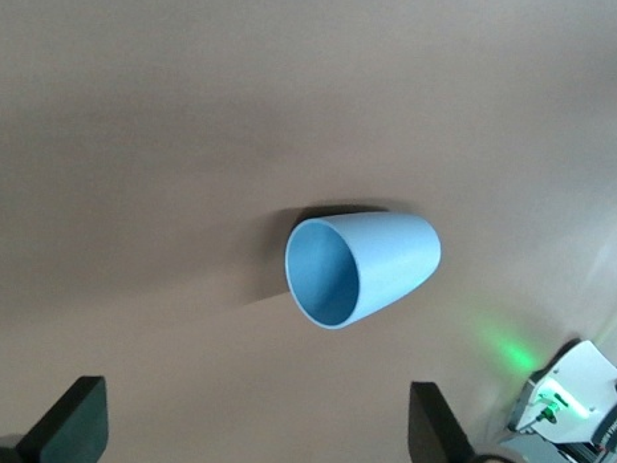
the light-blue cup left-right relation to gripper:
right
